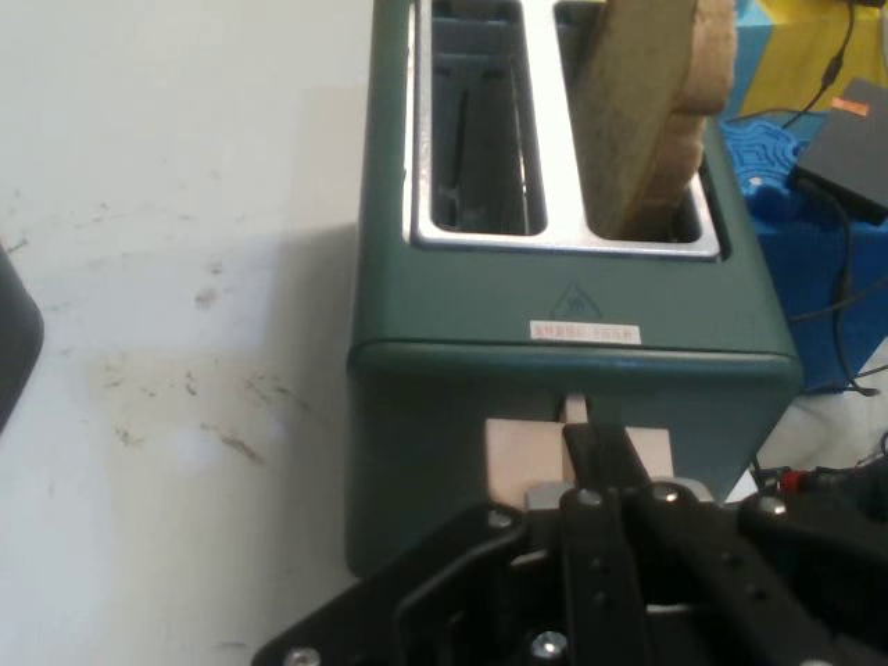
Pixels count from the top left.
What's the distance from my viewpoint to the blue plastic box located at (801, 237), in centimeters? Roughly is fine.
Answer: 84 centimetres.
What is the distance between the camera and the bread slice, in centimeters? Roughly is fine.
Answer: 27 centimetres.
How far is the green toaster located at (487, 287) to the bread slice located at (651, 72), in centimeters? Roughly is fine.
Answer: 10 centimetres.
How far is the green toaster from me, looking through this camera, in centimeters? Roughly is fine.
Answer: 24 centimetres.
